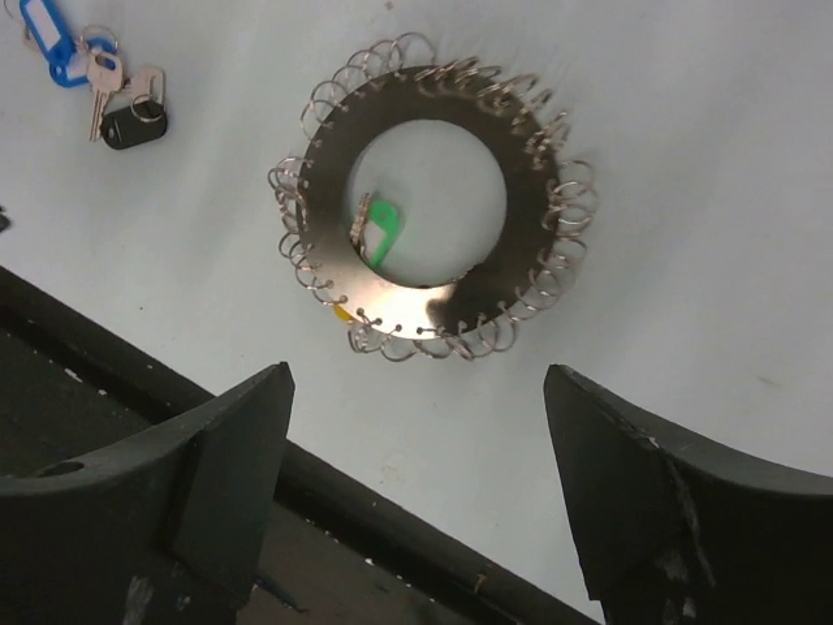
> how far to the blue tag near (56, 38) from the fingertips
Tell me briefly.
0.320 meters, roughly.
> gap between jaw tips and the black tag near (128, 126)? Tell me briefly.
It's 0.265 meters.
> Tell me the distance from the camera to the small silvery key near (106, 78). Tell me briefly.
It's 0.300 meters away.
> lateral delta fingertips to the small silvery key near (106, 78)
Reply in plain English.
For the small silvery key near (106, 78): 0.187 meters to the left.
